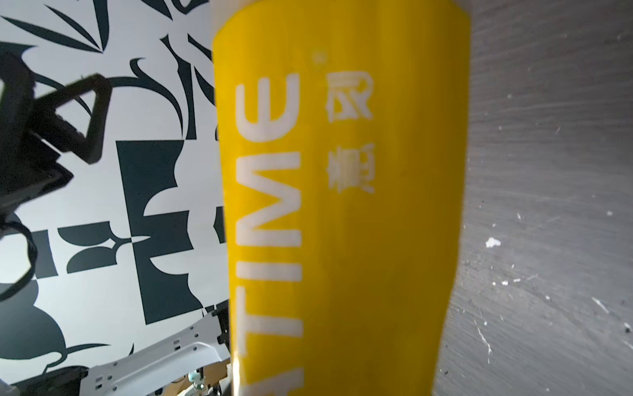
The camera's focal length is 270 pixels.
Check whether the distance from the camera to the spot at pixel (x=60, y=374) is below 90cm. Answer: Yes
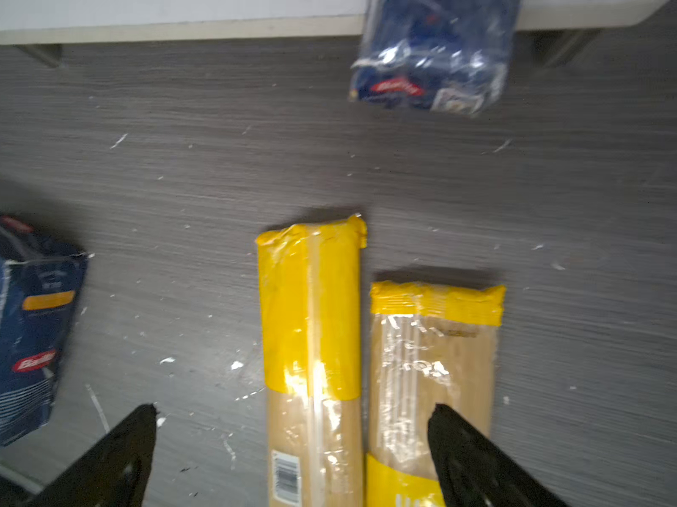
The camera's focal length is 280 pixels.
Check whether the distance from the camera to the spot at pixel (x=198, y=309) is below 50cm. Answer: Yes
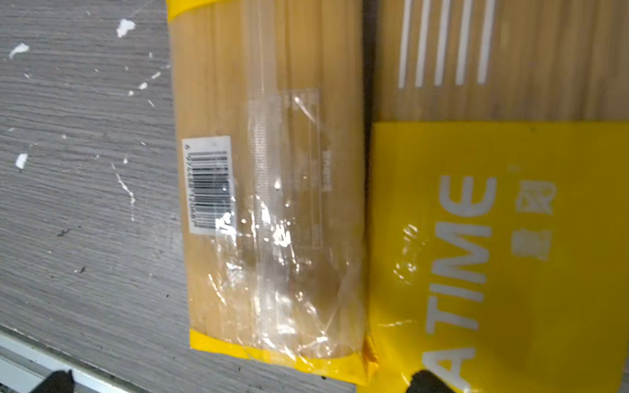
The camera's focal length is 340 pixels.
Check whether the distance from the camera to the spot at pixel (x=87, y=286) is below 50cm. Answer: Yes
